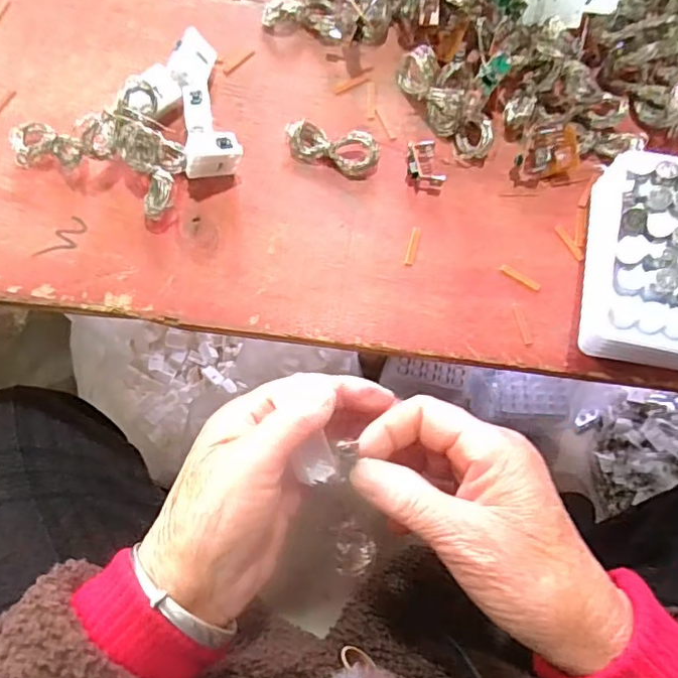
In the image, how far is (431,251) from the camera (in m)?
0.308

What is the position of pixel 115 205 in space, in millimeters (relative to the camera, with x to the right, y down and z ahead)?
(-121, -71, 307)

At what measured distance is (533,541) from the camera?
222 mm

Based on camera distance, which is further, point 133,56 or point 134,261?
point 133,56

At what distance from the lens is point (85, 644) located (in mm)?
199

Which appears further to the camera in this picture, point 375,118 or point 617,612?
point 375,118

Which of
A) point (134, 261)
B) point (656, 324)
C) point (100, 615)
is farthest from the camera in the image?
point (134, 261)

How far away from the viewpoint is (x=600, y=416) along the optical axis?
791 millimetres

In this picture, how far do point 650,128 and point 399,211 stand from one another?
0.147m

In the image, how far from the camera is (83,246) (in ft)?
0.983

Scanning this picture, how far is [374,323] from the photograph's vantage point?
0.965ft

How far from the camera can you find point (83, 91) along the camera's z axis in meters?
0.330

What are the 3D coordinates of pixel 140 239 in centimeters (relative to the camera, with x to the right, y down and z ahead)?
(-10.6, -5.2, 30.2)

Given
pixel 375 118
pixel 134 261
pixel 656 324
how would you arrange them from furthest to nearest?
pixel 375 118 > pixel 134 261 > pixel 656 324

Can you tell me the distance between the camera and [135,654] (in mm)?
208

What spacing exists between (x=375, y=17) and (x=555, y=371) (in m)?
0.219

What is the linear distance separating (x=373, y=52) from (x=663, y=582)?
0.389 metres

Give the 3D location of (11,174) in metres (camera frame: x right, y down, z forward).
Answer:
(-0.179, -0.088, 0.309)

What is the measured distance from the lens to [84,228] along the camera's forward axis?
0.991 ft

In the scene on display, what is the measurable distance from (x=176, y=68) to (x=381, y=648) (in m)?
0.335

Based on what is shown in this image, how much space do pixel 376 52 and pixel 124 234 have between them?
176 mm

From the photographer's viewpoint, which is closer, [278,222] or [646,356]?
[646,356]

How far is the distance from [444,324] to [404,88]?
13.6 centimetres
